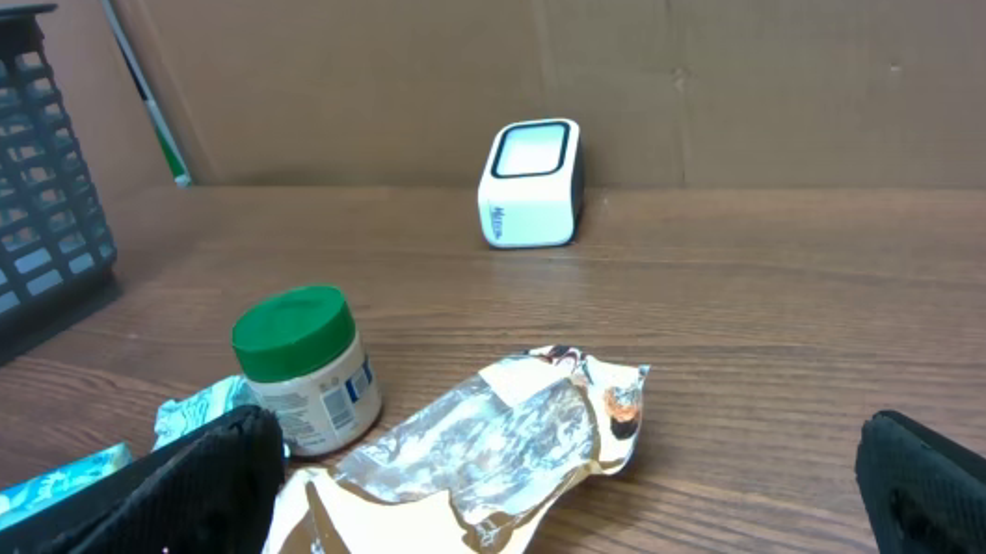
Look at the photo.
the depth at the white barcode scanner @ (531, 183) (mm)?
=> 551 mm
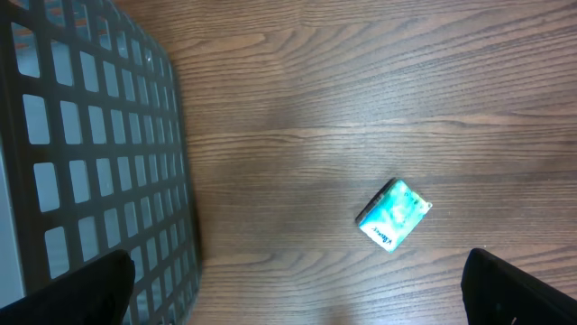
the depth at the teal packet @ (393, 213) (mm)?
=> 336 mm
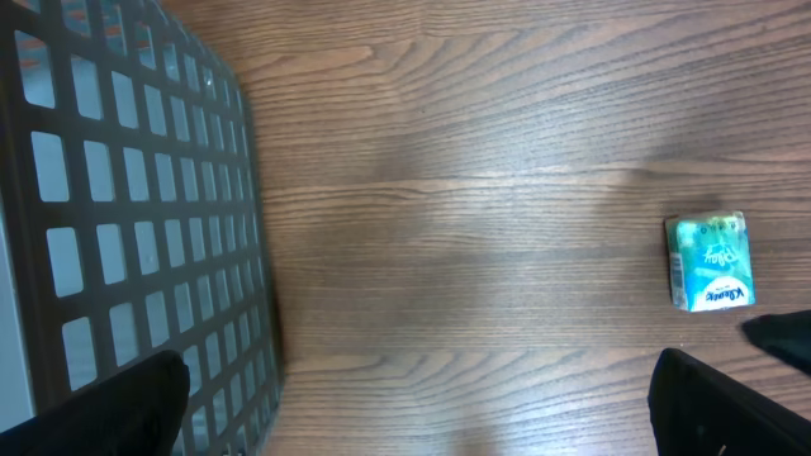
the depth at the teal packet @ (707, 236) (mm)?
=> 319 mm
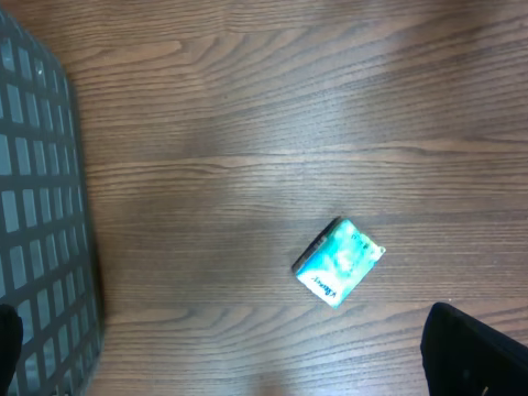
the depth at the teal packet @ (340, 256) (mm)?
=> 335 mm
